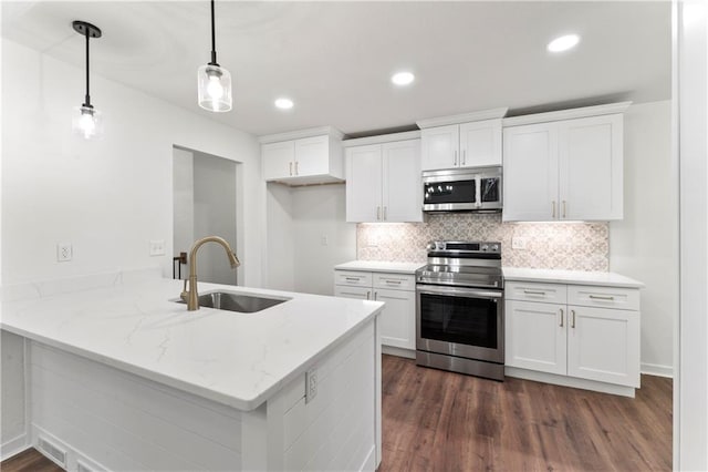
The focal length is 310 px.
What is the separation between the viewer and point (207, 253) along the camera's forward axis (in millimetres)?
4270

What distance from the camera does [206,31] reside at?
5.69ft

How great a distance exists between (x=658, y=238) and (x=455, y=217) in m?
1.75

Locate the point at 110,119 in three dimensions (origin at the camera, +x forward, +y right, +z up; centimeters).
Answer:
(227, -181, 86)

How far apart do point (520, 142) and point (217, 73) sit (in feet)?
8.69

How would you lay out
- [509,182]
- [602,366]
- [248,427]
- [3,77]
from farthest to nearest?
[509,182] → [602,366] → [3,77] → [248,427]

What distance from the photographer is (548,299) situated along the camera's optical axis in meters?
2.58

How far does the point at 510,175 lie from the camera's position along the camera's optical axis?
9.53ft

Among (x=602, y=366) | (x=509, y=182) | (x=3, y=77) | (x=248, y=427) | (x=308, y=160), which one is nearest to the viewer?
(x=248, y=427)

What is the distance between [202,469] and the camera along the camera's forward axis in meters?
1.09

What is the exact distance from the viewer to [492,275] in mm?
2889

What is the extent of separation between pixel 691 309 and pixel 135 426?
5.99ft

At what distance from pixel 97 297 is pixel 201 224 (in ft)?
8.52

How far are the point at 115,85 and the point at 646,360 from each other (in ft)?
16.4

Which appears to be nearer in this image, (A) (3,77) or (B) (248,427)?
(B) (248,427)

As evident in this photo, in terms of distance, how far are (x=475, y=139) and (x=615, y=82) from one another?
1.06m

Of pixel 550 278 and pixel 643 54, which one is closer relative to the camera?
pixel 643 54

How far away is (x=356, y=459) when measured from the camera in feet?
4.82

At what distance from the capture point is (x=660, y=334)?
108 inches

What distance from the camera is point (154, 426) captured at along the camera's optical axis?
1.20 m

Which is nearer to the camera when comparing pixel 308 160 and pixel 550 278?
pixel 550 278

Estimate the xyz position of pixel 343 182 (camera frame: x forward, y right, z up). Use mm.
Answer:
(3998, -137, 700)

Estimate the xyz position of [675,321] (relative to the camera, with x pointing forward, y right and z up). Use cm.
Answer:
(69, 72, -19)
